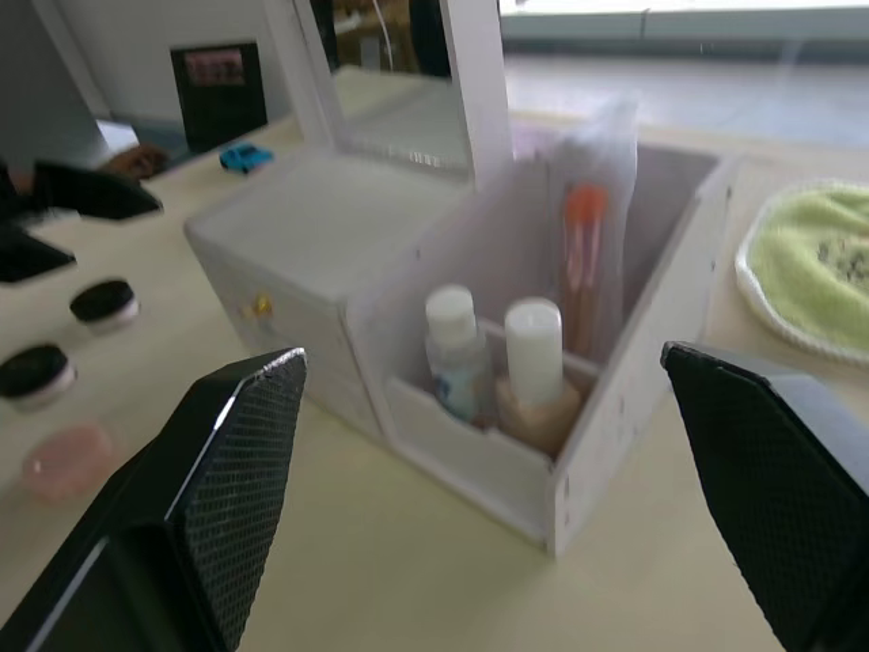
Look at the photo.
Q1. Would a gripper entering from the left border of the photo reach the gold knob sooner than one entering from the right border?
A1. yes

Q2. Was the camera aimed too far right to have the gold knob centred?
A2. yes

